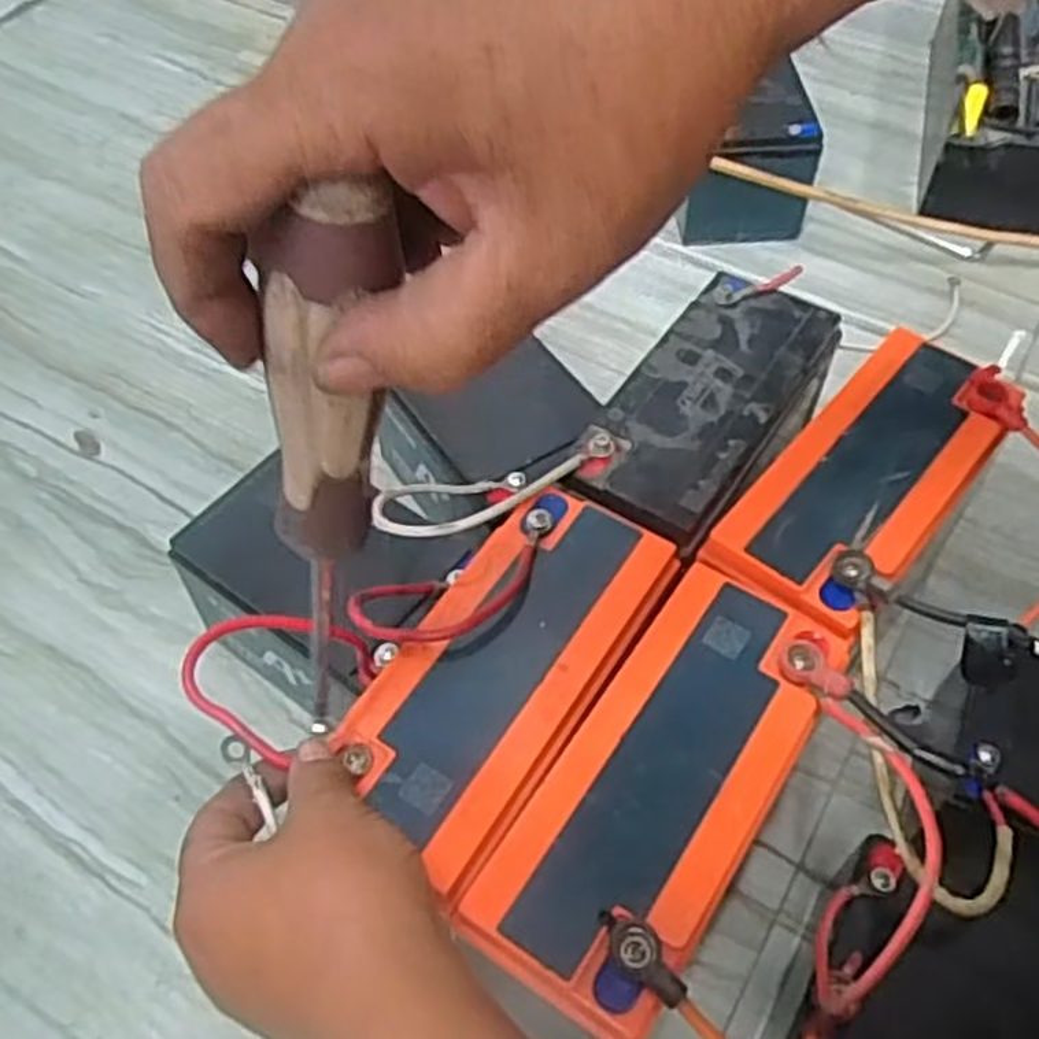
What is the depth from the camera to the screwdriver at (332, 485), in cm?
26.1
